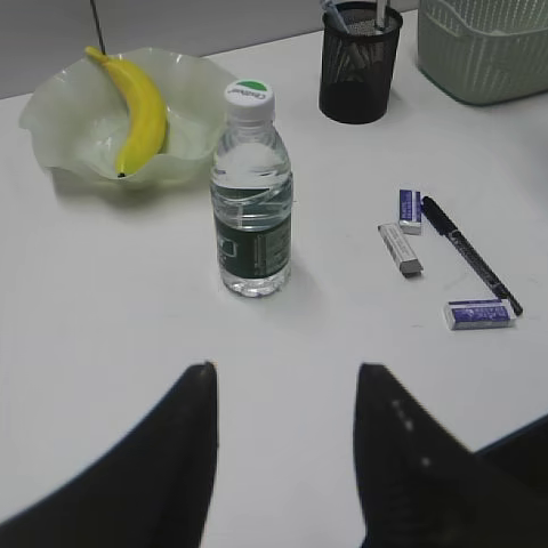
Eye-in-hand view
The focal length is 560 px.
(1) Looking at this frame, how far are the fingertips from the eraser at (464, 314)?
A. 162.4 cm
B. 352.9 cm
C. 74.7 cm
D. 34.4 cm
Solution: D.
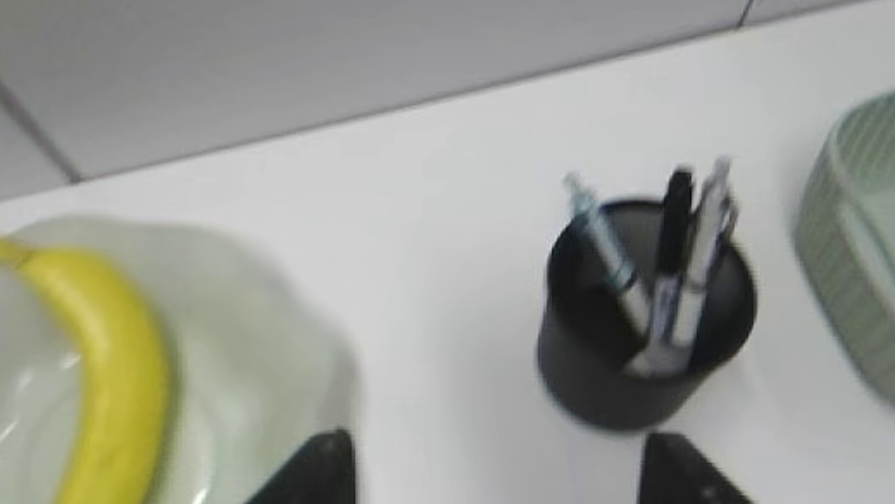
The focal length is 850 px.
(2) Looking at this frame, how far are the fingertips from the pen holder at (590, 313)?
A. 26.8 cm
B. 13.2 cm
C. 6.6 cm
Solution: A.
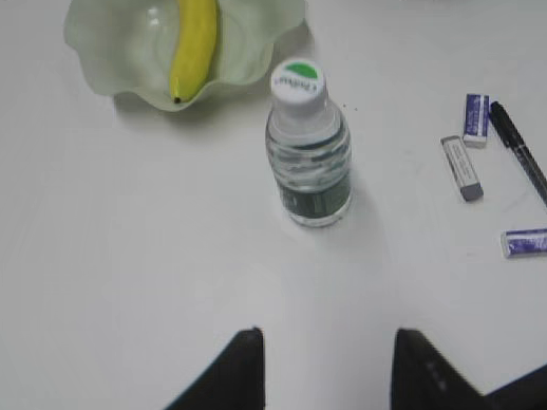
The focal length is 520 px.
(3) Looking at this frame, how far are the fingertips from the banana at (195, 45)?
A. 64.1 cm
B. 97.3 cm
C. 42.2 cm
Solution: C.
